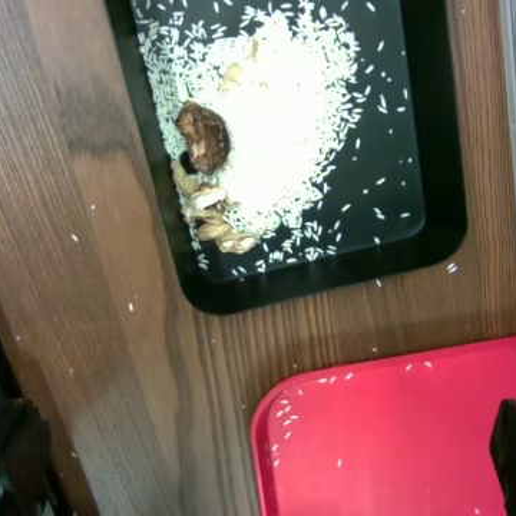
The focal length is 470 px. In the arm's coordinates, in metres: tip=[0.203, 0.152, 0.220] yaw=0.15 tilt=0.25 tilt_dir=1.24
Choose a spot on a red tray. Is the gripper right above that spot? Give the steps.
Red tray: pixel (370, 430)
Going straight down, the gripper lands at: (229, 229)
Error right in the picture ≈ 0.114 m
Error up in the picture ≈ -0.169 m
Picture right, in the arm's axes = (cos(yaw), sin(yaw)) = (cos(0.15), sin(0.15)) = (0.989, 0.149)
Picture up, in the arm's axes = (-sin(yaw), cos(yaw)) = (-0.149, 0.989)
Move = error right × picture right + error up × picture up = 0.114 × (0.989, 0.149) + (-0.169) × (-0.149, 0.989) = (0.138, -0.150) m
New position = tip + move = (0.203, 0.152) + (0.138, -0.150) = (0.341, 0.002) m
Length of the move = √(0.138² + (-0.150)²) = 0.204 m
Lined up (within 0.02 m)? 0.204 ≥ 0.02, so no
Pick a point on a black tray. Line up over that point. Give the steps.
Black tray: pixel (420, 238)
Going straight down, the gripper lands at: (229, 229)
Error right in the picture ≈ 0.139 m
Error up in the picture ≈ -0.008 m
Picture right, in the arm's axes = (cos(yaw), sin(yaw)) = (cos(0.15), sin(0.15)) = (0.989, 0.149)
Picture up, in the arm's axes = (-sin(yaw), cos(yaw)) = (-0.149, 0.989)
Move = error right × picture right + error up × picture up = 0.139 × (0.989, 0.149) + (-0.008) × (-0.149, 0.989) = (0.139, 0.013) m
New position = tip + move = (0.203, 0.152) + (0.139, 0.013) = (0.342, 0.165) m
Length of the move = √(0.139² + 0.013²) = 0.140 m
Lined up already (within 0.02 m)? 0.140 ≥ 0.02, so no
